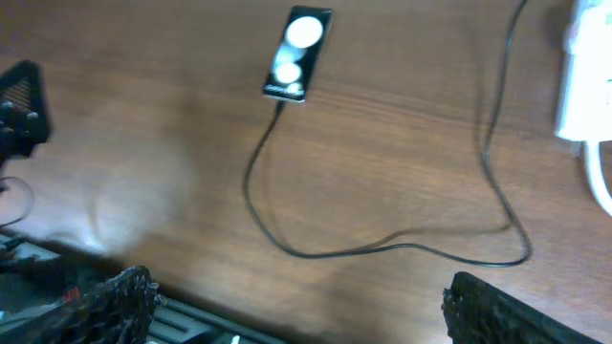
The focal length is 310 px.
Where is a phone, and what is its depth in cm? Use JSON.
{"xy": [307, 27], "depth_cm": 50.0}
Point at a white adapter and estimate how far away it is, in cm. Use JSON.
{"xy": [585, 99], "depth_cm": 37.0}
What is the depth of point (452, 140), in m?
0.415
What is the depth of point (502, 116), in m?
0.410
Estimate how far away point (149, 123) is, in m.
0.521
